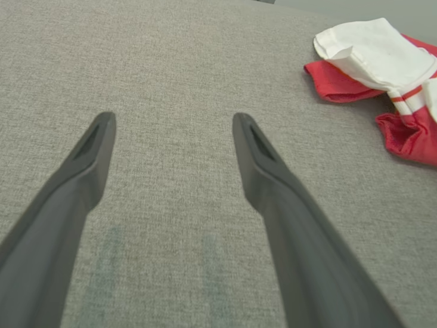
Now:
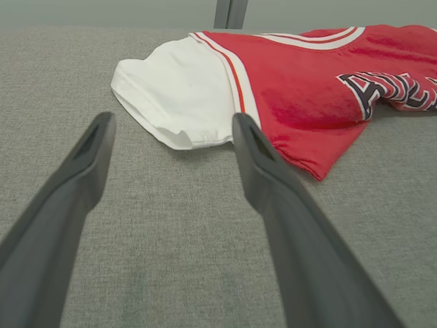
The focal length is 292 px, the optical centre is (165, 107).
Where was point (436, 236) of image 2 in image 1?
out of view
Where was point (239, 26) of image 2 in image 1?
[269, 5]
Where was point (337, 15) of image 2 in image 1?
[370, 9]
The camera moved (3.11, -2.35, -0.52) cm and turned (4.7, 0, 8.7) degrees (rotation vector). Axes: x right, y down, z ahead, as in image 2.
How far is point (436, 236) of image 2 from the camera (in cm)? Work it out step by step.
Match in image 1: out of view, so can't triangulate
Depth by eye ≈ 17.7 cm
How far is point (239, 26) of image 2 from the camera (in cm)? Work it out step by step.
Match in image 1: (269, 5)
Lens distortion: small
Without the rotation = (269, 5) rotated by (-4.7, 0, -8.7) degrees = (252, 17)
Disparity in x = 252 - 239 = 13 px
Pixels from centre = 252 - 165 = 87 px
Depth = (focal length * move right - pixels from centre * move ahead) / disparity = (292 * 3.11 - 87 * (-0.52)) / 13 = (908.12 - (-45.24)) / 13 = 953.36 / 13 = 73.3 cm
